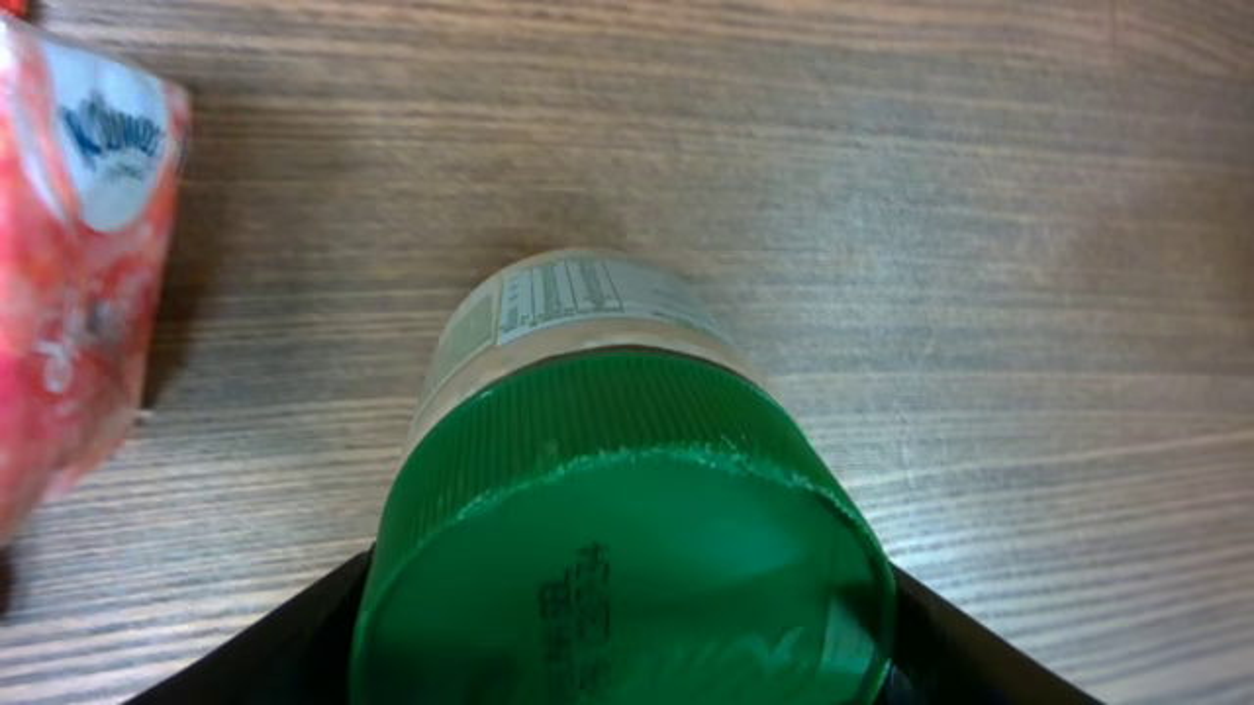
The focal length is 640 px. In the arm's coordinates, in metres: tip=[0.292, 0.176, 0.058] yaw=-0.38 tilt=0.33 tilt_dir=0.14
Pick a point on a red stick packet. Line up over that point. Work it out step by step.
Red stick packet: pixel (93, 116)
Going straight down, the gripper lands at: (619, 584)
Gap right in the image ≈ -0.068 m
Gap up in the image ≈ 0.067 m
Image right, in the arm's axes = (cos(yaw), sin(yaw)) = (cos(-0.38), sin(-0.38)) = (0.929, -0.371)
Image up, in the arm's axes = (-sin(yaw), cos(yaw)) = (0.371, 0.929)
Move = gap right × image right + gap up × image up = -0.068 × (0.929, -0.371) + 0.067 × (0.371, 0.929) = (-0.038, 0.087) m
Target = tip + move = (0.292, 0.176) + (-0.038, 0.087) = (0.254, 0.263) m
Length of the move = √((-0.038)² + 0.087²) = 0.095 m
Lined up before moving (within 0.02 m)? 0.095 ≥ 0.02, so no
